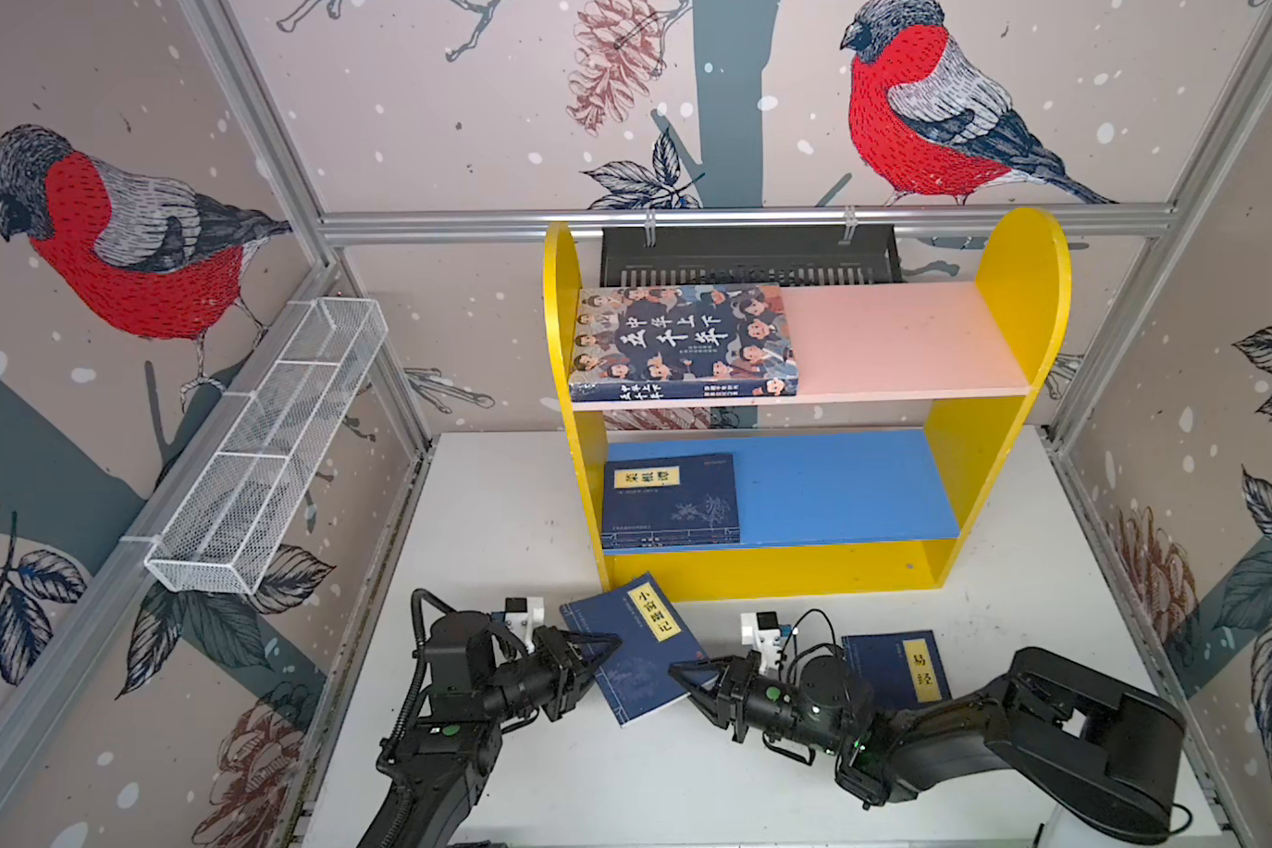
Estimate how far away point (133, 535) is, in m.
0.641
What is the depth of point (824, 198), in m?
0.956
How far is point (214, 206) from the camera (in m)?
0.784
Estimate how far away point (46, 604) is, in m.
0.581
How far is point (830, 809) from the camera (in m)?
0.826
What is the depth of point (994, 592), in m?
1.026
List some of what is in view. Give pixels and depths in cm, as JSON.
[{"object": "colourful illustrated thick book", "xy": [635, 342], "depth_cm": 72.3}, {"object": "blue book under colourful book", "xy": [660, 502], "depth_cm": 92.8}, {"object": "black vent panel", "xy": [677, 256], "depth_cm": 95.5}, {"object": "white wire mesh basket", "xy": [218, 535], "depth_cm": 70.6}, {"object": "horizontal aluminium frame bar", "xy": [1080, 217], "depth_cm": 93.7}]
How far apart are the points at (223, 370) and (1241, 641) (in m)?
1.294
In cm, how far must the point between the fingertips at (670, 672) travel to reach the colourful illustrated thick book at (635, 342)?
37.6
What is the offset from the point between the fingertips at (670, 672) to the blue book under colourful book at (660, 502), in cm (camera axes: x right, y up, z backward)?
-2.2, 19.6, -14.8
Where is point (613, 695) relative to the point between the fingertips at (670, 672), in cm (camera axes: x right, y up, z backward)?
-6.2, -1.8, 2.8
